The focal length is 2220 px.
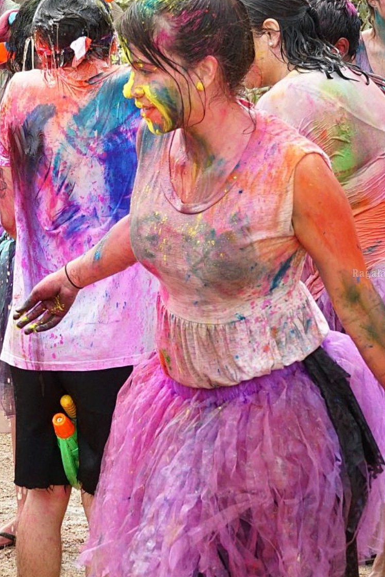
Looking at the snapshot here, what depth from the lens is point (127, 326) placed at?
231 inches

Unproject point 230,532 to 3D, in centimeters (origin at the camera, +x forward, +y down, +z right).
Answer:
(422, 46, 7)

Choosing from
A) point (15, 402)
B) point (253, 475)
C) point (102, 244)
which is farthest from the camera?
point (15, 402)

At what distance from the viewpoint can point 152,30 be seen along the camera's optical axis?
14.2ft

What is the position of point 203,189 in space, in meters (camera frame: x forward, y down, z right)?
(4.45, -0.20, 0.02)

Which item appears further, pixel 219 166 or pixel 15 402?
pixel 15 402

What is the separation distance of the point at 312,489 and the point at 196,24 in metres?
0.92

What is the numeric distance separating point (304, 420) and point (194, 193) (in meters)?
0.52

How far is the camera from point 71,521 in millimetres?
8604

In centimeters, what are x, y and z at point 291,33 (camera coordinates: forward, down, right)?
(595, -68, 26)

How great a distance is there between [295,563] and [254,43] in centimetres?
144

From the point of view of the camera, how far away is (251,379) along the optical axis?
14.5 feet

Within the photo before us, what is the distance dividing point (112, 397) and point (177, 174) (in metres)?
1.37

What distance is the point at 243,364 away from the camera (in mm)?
4406

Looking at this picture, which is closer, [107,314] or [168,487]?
[168,487]

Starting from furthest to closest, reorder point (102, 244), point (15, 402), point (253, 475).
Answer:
point (15, 402)
point (102, 244)
point (253, 475)

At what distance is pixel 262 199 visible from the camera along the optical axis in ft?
14.0

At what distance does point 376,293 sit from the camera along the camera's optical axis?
14.6ft

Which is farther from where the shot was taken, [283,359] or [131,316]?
[131,316]

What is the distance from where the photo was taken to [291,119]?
5.81 m

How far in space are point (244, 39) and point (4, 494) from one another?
16.2 ft

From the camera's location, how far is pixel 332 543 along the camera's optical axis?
4.27 m

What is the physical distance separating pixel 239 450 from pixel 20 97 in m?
1.90
